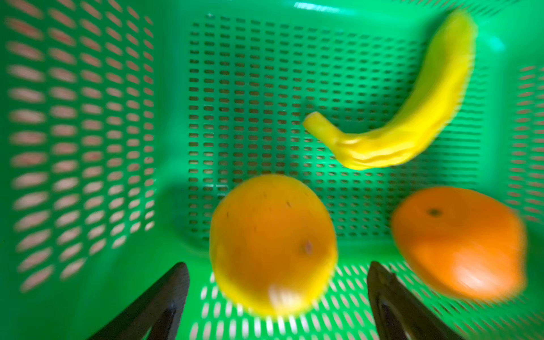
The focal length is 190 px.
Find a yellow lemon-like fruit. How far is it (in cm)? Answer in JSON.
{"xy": [272, 237], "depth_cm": 9.3}
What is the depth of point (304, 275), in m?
0.092
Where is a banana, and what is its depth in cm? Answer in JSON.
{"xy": [386, 146], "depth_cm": 14.2}
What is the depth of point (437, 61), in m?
0.151
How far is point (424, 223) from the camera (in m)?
0.144
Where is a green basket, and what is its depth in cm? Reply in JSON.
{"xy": [157, 99], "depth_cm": 13.1}
